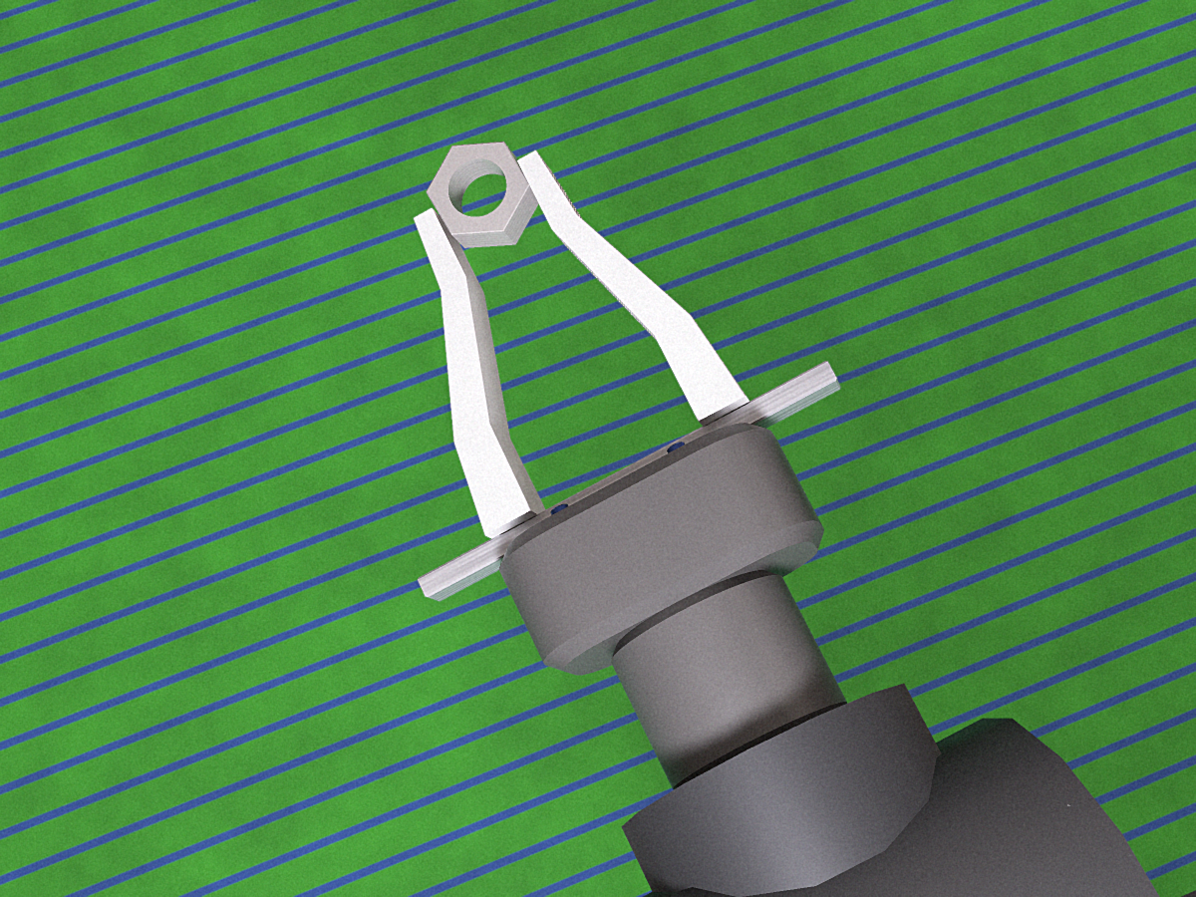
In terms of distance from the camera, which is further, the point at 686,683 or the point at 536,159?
the point at 536,159

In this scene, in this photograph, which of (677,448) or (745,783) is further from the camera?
(677,448)

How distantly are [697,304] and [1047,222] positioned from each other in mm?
296

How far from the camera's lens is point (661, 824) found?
19.13 inches

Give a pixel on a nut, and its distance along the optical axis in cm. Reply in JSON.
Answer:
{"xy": [461, 174], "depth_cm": 55.7}

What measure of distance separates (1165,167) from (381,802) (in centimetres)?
81.6

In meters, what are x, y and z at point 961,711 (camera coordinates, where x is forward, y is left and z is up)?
(1.494, -0.271, -0.196)

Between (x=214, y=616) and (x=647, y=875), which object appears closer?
(x=647, y=875)

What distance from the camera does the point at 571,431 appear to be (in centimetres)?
156.3

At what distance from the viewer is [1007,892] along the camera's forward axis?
1.490 ft

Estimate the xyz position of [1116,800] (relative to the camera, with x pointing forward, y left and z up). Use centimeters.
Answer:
(147.3, -38.1, -25.9)

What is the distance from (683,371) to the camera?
52.3 centimetres

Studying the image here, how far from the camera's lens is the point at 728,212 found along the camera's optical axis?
162.9 cm

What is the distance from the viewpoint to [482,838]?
1.456 metres

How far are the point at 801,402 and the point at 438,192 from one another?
0.383ft

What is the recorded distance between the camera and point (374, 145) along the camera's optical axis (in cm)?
164.4

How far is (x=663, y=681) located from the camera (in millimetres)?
500

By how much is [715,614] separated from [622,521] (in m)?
0.033
